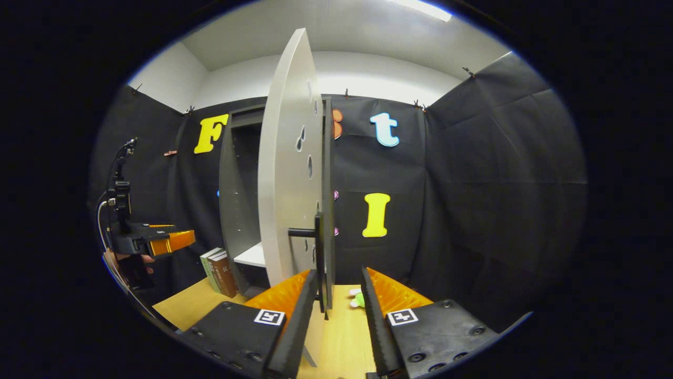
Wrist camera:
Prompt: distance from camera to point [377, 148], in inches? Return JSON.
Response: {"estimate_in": 42.0}

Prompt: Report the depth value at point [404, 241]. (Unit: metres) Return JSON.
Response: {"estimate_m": 1.123}

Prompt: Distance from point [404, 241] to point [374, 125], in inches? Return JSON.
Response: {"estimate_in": 37.7}

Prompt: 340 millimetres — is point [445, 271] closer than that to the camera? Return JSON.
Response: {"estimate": false}

